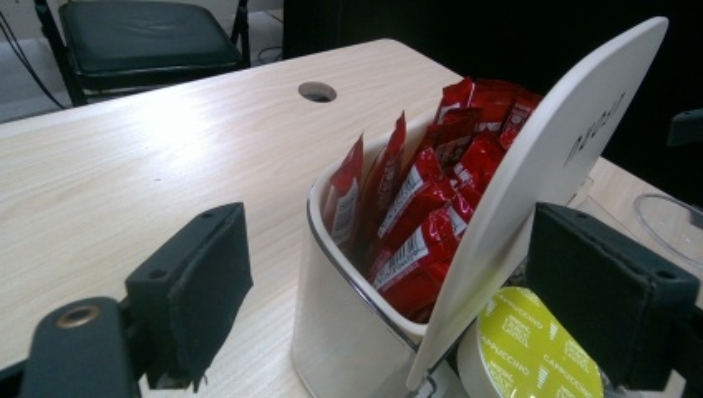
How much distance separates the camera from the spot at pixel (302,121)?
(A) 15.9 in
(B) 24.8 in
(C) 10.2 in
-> (A) 15.9 in
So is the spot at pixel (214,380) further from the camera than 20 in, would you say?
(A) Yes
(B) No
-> (B) No
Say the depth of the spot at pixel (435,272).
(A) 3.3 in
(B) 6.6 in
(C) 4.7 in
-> (C) 4.7 in
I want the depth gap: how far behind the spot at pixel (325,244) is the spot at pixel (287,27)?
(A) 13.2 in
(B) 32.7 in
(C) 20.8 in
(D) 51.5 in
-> (D) 51.5 in
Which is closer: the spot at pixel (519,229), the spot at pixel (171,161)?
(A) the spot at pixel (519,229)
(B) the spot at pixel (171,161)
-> (A) the spot at pixel (519,229)
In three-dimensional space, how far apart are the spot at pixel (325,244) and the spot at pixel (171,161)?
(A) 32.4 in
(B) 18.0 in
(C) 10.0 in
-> (C) 10.0 in
